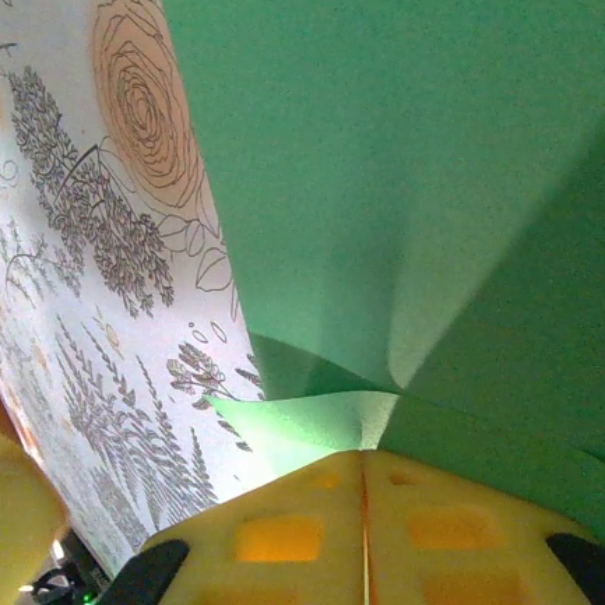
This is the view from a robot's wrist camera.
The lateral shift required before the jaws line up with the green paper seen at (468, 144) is 0.4 in to the right.
